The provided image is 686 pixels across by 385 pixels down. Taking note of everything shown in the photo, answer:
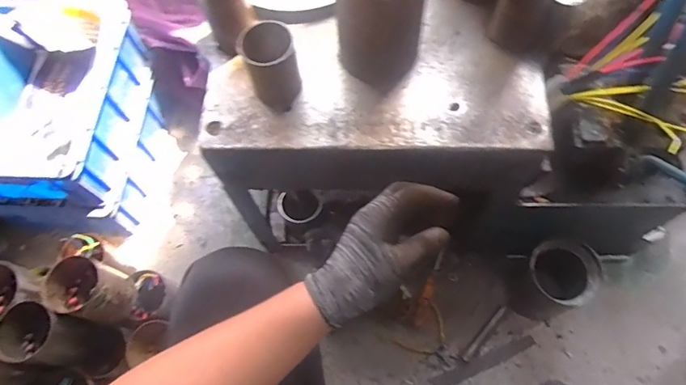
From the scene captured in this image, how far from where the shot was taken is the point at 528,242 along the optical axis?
94.2 centimetres

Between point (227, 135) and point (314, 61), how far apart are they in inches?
7.25

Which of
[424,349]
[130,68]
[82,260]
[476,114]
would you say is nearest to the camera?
[476,114]

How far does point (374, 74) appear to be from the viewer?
2.107 feet

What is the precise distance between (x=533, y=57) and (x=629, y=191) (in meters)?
0.293

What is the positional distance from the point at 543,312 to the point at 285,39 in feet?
2.383

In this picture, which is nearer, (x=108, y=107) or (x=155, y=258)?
(x=108, y=107)

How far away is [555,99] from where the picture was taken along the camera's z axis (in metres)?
0.690

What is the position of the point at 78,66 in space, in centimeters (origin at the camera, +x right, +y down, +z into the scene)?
(-59.0, -28.0, 103.2)

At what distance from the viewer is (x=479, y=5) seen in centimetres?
67.7

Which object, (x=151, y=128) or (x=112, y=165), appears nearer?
(x=112, y=165)

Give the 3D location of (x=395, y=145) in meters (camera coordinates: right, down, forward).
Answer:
(0.068, -0.061, 0.596)

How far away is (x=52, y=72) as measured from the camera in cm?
101.9

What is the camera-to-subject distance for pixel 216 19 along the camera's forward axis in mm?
621

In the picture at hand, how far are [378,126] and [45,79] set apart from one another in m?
0.830

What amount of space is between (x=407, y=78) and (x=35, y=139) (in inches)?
35.93

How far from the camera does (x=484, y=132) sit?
0.590 metres

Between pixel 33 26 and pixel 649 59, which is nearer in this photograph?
pixel 649 59

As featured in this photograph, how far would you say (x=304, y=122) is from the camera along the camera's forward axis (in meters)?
0.617

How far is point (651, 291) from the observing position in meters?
0.907

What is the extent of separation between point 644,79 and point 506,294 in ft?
1.591

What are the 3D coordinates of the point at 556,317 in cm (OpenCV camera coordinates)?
(42.4, 24.7, 91.8)

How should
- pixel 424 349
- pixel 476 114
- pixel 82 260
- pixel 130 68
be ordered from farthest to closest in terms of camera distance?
pixel 130 68
pixel 424 349
pixel 82 260
pixel 476 114
